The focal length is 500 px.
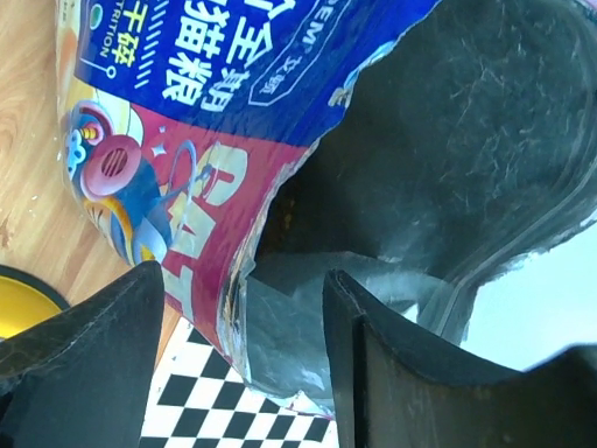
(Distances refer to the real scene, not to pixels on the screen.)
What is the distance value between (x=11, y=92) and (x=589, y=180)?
1.164 ft

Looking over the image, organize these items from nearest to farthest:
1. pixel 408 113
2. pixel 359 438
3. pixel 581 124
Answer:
pixel 359 438, pixel 581 124, pixel 408 113

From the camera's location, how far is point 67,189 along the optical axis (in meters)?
0.386

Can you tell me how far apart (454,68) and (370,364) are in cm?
18.5

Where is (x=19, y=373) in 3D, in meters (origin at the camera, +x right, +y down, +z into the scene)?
(-0.039, 0.021, 0.067)

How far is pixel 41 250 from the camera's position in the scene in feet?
1.269

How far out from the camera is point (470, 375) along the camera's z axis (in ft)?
0.240

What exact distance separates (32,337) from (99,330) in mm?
12

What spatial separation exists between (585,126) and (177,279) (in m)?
0.172

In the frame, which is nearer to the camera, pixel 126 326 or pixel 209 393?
pixel 126 326

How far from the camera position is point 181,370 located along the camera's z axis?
51.6cm

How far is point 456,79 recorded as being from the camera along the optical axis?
23.1 cm

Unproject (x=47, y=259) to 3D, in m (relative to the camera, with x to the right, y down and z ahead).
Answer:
(-0.205, 0.029, 0.392)

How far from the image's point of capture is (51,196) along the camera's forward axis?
0.380 m

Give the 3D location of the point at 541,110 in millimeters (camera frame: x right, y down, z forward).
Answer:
(100, -47, 214)

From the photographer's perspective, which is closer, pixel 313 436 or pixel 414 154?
pixel 414 154

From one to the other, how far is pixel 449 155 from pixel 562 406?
0.215 m

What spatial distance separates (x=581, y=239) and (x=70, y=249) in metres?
0.570

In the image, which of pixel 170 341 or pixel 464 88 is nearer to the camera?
pixel 464 88

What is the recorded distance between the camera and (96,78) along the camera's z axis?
0.725ft

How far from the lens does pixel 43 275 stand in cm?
39.4

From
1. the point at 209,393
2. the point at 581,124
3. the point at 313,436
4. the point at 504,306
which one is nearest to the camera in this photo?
the point at 581,124

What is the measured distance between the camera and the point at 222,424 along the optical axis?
1.904 ft
